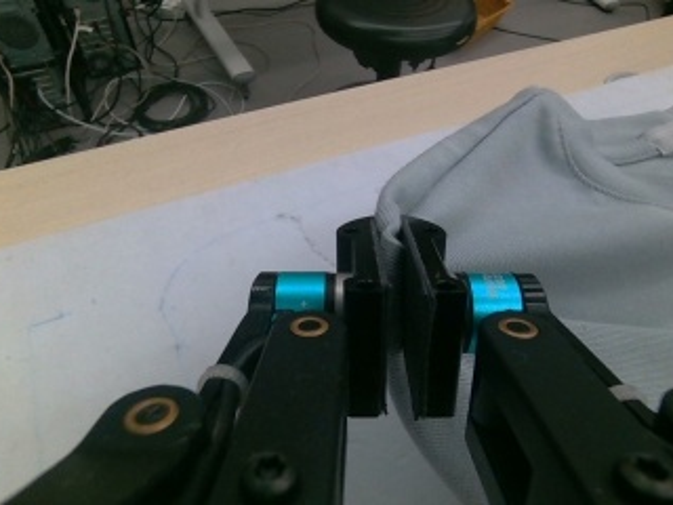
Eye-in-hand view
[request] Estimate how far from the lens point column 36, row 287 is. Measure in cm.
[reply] Approx. 19.5 centimetres.
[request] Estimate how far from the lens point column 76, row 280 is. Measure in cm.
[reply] Approx. 19.8 centimetres.
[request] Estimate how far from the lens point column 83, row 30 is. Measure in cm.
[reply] Approx. 122.2 centimetres.
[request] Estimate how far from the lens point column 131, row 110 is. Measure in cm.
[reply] Approx. 127.5 centimetres.
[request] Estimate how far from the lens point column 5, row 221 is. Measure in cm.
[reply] Approx. 23.4 centimetres.
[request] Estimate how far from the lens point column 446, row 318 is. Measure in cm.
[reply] Approx. 8.2 centimetres.
